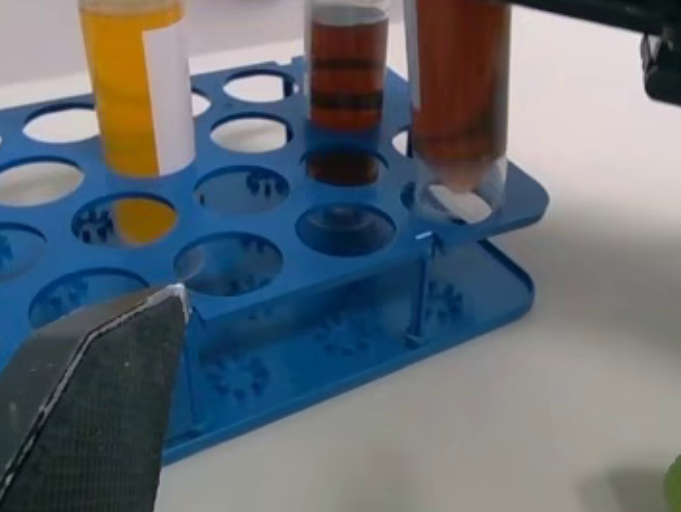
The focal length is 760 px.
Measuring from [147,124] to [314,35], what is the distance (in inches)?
2.40

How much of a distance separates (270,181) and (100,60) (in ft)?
0.19

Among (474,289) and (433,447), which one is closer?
(433,447)

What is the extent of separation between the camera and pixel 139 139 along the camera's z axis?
225mm

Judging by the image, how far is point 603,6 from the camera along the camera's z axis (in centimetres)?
15.6

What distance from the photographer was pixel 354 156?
25.0 centimetres

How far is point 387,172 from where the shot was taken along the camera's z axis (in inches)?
9.33

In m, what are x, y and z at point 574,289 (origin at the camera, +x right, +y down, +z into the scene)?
(0.079, 0.012, 0.255)

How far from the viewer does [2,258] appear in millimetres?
211

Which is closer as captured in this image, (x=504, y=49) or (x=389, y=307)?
(x=504, y=49)

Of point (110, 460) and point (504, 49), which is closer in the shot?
point (110, 460)

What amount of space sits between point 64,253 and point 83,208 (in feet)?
0.07

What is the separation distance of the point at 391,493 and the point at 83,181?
12.5 cm

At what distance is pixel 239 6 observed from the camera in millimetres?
489

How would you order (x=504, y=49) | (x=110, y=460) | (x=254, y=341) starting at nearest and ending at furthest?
(x=110, y=460)
(x=504, y=49)
(x=254, y=341)

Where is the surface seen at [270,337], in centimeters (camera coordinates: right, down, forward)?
(-2.1, 2.4, 23.0)

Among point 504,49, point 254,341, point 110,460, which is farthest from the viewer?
point 254,341

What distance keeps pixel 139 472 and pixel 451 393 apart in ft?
0.47

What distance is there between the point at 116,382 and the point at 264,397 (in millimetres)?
135

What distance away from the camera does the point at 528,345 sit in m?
0.23

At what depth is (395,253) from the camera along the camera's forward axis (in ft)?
0.66

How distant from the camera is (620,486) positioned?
0.623 ft

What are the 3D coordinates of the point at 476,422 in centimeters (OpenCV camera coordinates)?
(3.7, 4.6, 20.8)
